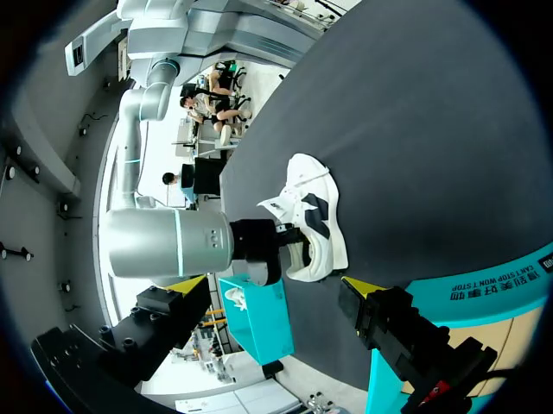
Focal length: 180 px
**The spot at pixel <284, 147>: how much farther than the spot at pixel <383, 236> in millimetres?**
256

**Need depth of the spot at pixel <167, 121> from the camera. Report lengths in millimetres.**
3231

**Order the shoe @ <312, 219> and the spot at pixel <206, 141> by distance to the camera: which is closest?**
shoe @ <312, 219>

